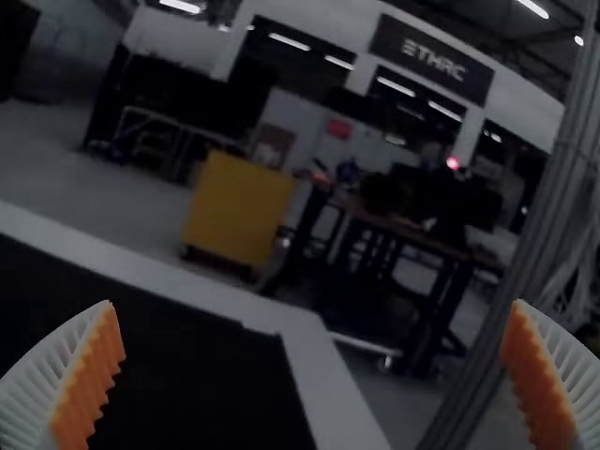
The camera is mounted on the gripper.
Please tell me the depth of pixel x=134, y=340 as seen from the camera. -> about 69.4 centimeters
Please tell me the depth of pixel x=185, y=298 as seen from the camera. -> about 96.7 centimeters
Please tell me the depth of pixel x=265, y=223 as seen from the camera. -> about 345.0 centimeters
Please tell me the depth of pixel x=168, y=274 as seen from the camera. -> about 106.6 centimeters
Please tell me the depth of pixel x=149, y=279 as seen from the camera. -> about 98.3 centimeters
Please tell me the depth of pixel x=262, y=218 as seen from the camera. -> about 344.1 centimeters
